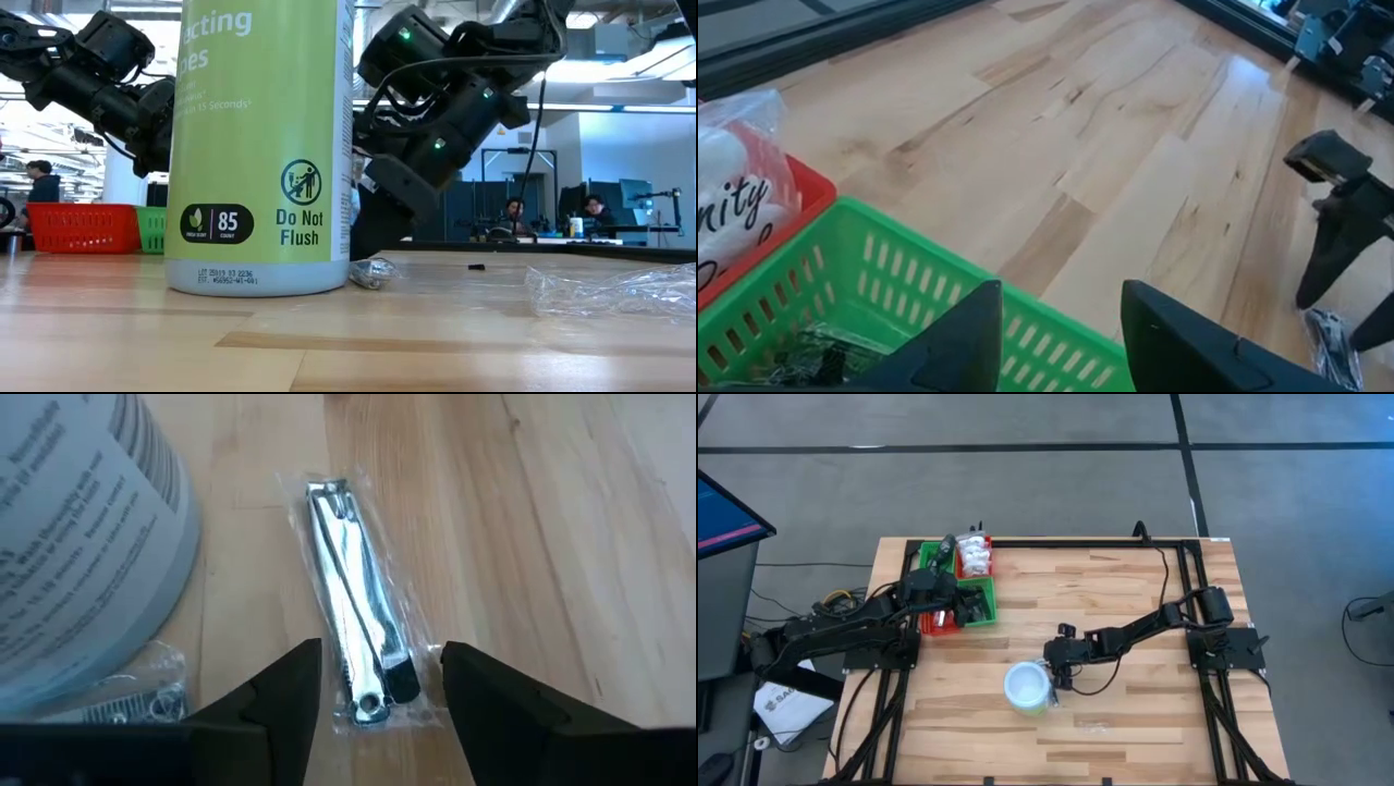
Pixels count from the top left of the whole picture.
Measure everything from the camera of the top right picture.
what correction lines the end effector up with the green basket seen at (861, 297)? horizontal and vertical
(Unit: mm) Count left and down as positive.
(89, 50)
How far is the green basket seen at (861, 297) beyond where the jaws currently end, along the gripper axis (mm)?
86
